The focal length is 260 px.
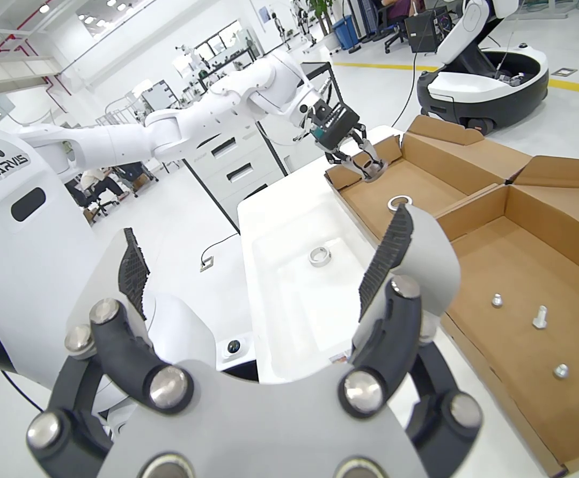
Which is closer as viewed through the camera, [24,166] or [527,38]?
[24,166]

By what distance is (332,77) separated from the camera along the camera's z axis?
1.014 m

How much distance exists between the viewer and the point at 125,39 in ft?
15.921

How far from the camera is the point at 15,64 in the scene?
4340 millimetres

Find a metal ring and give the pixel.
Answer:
(398, 200)

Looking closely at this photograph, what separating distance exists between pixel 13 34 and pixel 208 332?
26.528 feet

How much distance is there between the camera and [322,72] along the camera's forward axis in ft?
3.227

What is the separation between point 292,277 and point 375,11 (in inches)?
204.55

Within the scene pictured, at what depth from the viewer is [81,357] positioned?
6.9 cm

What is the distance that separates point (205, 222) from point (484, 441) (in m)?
2.769

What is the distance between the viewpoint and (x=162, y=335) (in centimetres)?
45.7

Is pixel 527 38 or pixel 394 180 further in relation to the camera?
pixel 527 38

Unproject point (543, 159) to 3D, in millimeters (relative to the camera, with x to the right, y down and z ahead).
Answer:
(408, -126, 406)

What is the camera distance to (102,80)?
5.163 meters

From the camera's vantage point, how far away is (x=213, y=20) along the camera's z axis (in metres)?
5.027

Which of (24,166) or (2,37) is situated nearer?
(24,166)

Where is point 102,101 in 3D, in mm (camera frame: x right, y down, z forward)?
(-4426, -3192, 5356)

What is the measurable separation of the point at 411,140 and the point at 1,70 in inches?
304.07
